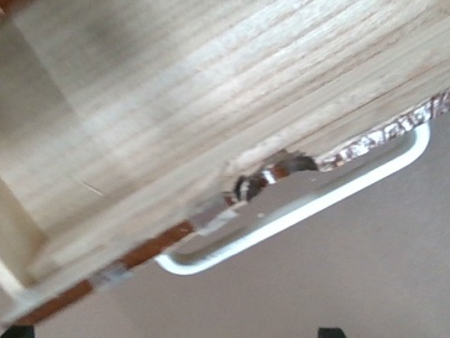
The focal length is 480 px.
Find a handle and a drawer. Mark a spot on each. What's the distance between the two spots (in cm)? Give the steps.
Handle: pixel (191, 264), depth ≈ 27.7 cm
Drawer: pixel (310, 11), depth ≈ 26.2 cm
Offset in the image plane ≈ 15.6 cm
Depth offset = 27.7 - 26.2 = 1.5 cm
Distance = sqrt(offset in the image plane^2 + depth offset^2) = sqrt(15.6^2 + 1.5^2) = 15.7 cm
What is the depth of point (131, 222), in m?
0.266
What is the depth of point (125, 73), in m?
0.276
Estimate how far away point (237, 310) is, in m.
0.455
